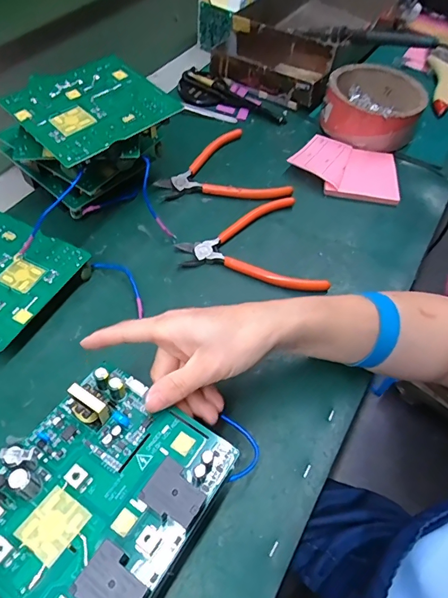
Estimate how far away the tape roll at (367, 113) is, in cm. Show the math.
Edges: (323, 106), (427, 106)
Physical size across the line of sight ≈ 13.4 cm
Size in the image = 427 - 323 = 104 px
Focal length ≈ 420 px
Depth = focal length × physical size / size in the image = 420 × 13.4 / 104 = 54.1 cm
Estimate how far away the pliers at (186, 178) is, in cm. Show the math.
Edges: (153, 185), (291, 186)
Physical size across the line of sight ≈ 15.9 cm
Size in the image = √((291 - 153)² + (186 - 185)²) = 138 px
Depth = focal length × physical size / size in the image = 420 × 15.9 / 138 = 48.4 cm
